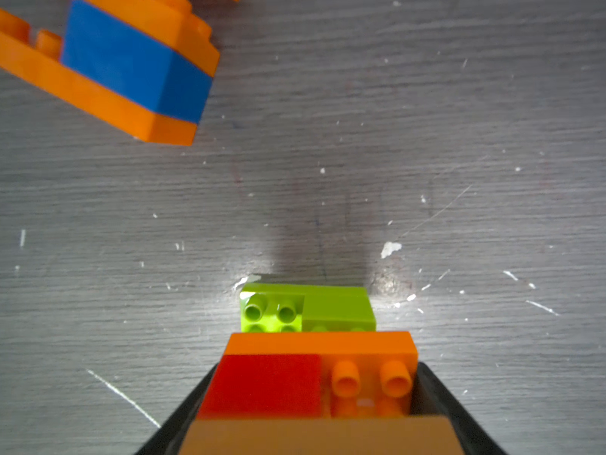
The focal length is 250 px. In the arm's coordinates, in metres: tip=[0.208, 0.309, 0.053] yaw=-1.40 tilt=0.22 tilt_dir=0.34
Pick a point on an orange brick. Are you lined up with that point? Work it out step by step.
Orange brick: at (117, 109)
Spot straight below the gripper: (333, 312)
Offset right in the image ≈ -0.068 m
Offset up in the image ≈ 0.086 m
Image right, in the arm's axes = (cos(yaw), sin(yaw)) = (cos(-1.40), sin(-1.40)) = (0.170, -0.985)
Image up, in the arm's axes = (-sin(yaw), cos(yaw)) = (0.985, 0.170)
Move = offset right × image right + offset up × image up = -0.068 × (0.170, -0.985) + 0.086 × (0.985, 0.170) = (0.073, 0.082) m
New position = tip + move = (0.208, 0.309) + (0.073, 0.082) = (0.281, 0.391) m
Distance to move = √(0.073² + 0.082²) = 0.110 m
Lined up (within 0.02 m)? 0.110 ≥ 0.02, so no
